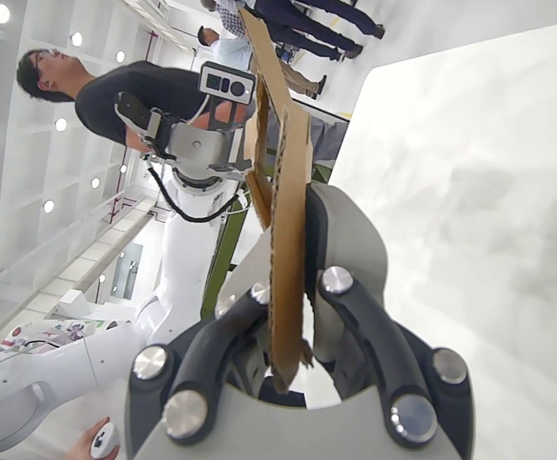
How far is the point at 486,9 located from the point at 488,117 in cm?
140.2

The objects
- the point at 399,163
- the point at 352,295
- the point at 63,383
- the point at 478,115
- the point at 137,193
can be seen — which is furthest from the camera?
the point at 137,193

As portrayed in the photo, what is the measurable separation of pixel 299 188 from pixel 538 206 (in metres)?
0.22

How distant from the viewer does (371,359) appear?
0.225ft

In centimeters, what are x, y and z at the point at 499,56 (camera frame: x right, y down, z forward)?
(22.4, -17.7, 26.0)

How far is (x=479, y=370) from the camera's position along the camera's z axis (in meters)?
0.23

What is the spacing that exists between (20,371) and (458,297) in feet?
2.01

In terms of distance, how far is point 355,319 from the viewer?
0.07m

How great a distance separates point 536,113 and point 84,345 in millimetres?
677

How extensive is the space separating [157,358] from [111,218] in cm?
715.6

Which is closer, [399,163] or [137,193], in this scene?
[399,163]

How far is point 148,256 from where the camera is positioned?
609.1 cm

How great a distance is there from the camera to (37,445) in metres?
0.74

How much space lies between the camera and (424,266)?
1.042ft

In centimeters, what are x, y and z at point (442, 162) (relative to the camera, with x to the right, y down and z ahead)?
(18.7, -7.7, 32.0)

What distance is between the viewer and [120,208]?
646.7cm

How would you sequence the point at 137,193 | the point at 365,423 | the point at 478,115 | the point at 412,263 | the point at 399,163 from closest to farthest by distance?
the point at 365,423
the point at 478,115
the point at 412,263
the point at 399,163
the point at 137,193

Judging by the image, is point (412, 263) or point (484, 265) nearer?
point (484, 265)

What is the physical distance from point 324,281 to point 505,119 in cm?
28.1

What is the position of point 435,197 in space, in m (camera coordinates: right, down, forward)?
(0.176, -0.037, 0.321)

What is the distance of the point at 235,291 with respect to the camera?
0.305 feet

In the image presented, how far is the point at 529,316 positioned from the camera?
0.639ft

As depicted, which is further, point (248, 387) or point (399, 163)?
point (399, 163)
